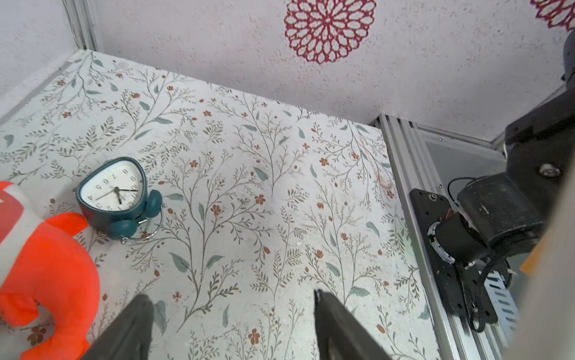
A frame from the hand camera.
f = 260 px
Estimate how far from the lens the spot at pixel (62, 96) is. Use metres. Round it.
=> Around 0.41 metres
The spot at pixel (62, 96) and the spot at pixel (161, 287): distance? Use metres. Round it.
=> Around 0.39 metres
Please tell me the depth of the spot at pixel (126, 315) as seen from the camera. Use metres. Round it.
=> Around 0.07 metres
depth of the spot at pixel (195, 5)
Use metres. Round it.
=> Around 0.49 metres
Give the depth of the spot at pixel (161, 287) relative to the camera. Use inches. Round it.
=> Around 12 inches
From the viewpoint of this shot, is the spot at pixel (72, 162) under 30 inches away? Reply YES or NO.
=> YES
